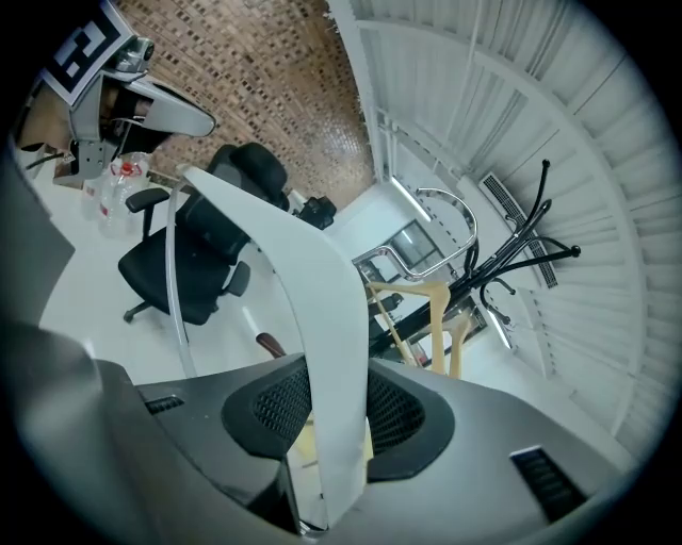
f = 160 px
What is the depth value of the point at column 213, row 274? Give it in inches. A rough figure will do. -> Estimated at 48 inches.
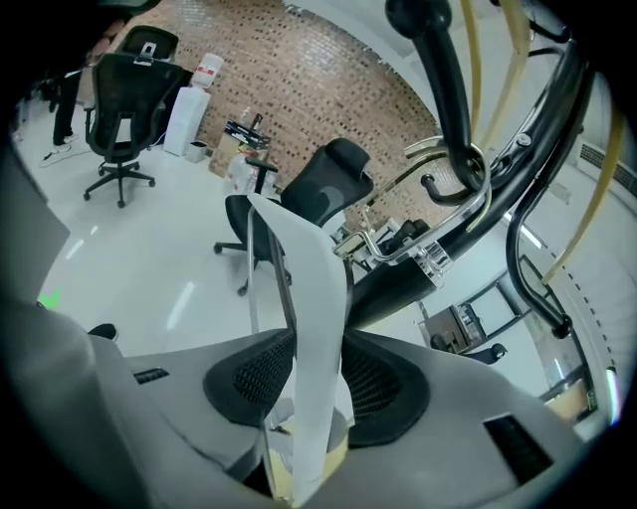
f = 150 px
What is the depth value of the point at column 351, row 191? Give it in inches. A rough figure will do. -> Estimated at 56 inches.
